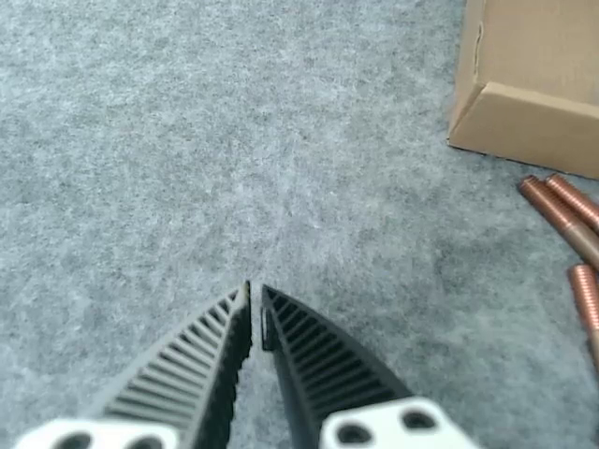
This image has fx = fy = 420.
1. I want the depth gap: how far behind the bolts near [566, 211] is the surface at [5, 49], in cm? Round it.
5
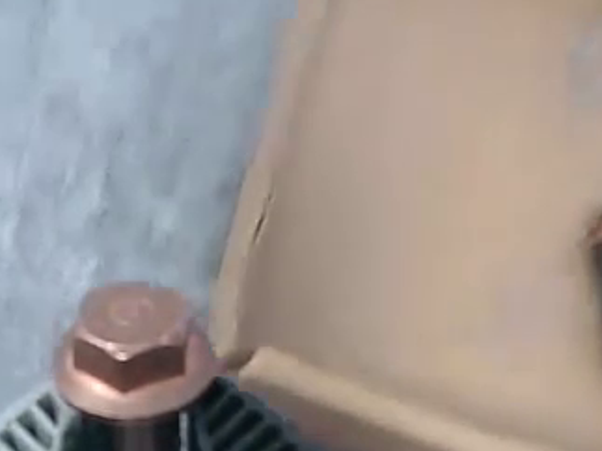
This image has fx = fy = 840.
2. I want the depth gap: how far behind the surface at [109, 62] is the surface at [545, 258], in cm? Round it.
4
